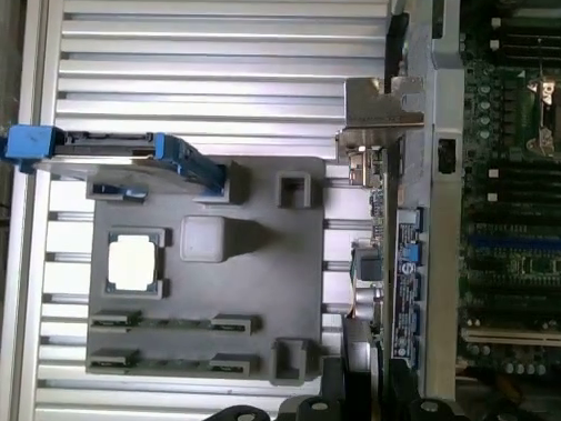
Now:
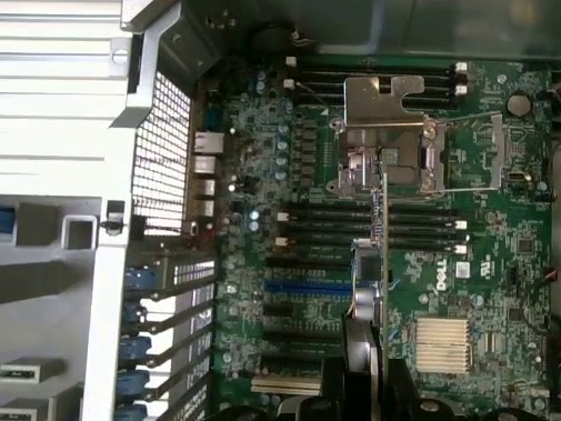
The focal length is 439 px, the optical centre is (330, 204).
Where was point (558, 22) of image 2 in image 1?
out of view
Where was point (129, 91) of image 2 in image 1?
[433, 36]
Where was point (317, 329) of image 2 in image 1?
[520, 283]
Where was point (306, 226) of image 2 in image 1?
[506, 183]
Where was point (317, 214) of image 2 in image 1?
[516, 172]
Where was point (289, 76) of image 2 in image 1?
[490, 37]
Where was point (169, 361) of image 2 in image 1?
hidden
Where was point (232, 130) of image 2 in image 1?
hidden
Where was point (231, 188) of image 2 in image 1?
hidden
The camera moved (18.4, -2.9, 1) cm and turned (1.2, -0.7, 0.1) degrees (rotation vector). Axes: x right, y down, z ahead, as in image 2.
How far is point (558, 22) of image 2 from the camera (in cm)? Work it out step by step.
Same point in image 1: out of view, so can't triangulate
Depth by eye ≈ 31.6 cm
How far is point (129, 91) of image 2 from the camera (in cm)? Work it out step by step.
Same point in image 1: (433, 36)
Lens distortion: small
With the camera's turn undone = (433, 36) rotated by (-1.2, 0.7, -0.1) degrees = (438, 46)
Disparity in x = 438 - 129 = 309 px
Pixels from centre = 438 - 330 = 108 px
Depth = (focal length * move right - pixels from centre * move ahead) / disparity = (439 * 18.4 - 108 * 1) / 309 = (8077.6 - 108) / 309 = 7969.6 / 309 = 25.8 cm
